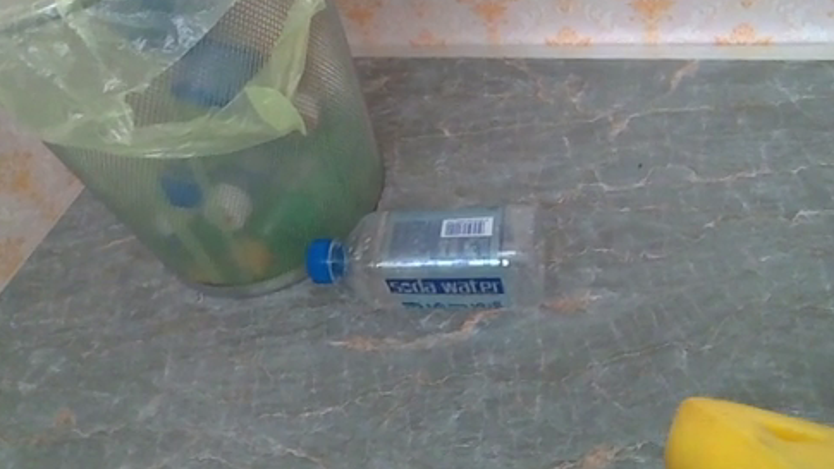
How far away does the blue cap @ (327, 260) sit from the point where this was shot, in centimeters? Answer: approximately 47.4 cm
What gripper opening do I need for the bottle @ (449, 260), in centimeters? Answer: approximately 6.4 cm
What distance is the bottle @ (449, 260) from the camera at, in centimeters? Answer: approximately 41.9 cm
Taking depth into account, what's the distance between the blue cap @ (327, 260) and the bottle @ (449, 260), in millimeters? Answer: approximately 94 mm
